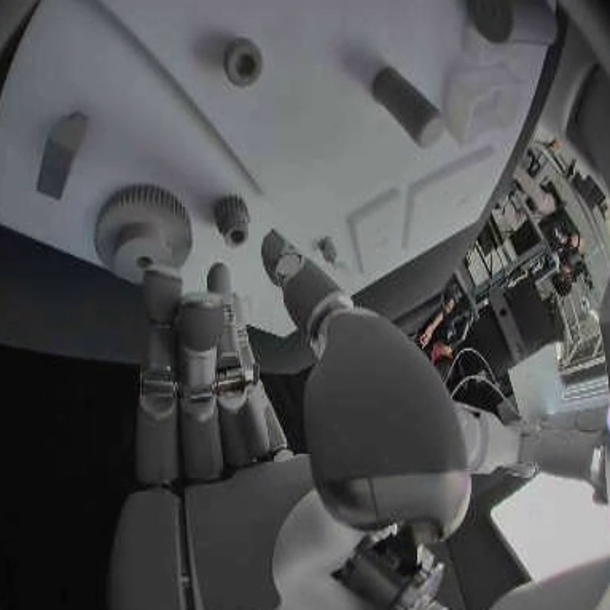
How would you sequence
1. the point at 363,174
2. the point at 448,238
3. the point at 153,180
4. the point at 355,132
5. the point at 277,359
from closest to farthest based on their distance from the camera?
the point at 153,180, the point at 355,132, the point at 363,174, the point at 448,238, the point at 277,359

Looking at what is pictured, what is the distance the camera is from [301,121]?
0.304 ft

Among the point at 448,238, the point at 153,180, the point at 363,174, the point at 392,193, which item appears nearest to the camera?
the point at 153,180

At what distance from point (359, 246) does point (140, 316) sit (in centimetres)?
22.6

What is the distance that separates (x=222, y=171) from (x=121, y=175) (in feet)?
0.178

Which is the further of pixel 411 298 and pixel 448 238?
pixel 411 298

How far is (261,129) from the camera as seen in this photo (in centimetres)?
8.8

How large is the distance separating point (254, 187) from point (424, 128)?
0.096 metres

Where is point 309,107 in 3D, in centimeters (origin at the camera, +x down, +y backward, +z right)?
(-7.6, -8.8, 0.3)

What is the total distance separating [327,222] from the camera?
180 millimetres

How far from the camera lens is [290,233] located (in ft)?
0.568

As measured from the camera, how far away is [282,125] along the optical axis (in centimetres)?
9.1

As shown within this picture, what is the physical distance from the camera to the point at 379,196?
173 millimetres

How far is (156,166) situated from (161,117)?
0.022 meters

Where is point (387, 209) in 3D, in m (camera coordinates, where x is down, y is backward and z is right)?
(-0.071, -0.184, 0.076)

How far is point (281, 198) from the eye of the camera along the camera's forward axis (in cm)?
13.5

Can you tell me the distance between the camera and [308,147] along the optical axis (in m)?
0.108

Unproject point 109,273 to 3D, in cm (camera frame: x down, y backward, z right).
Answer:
(-2.3, -11.6, -14.2)

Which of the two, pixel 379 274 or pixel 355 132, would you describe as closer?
pixel 355 132

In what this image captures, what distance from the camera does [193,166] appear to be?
9.6 cm

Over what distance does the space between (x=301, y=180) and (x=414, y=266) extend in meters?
0.311

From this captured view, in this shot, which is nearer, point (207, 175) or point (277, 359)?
point (207, 175)

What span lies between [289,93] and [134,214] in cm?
8.8
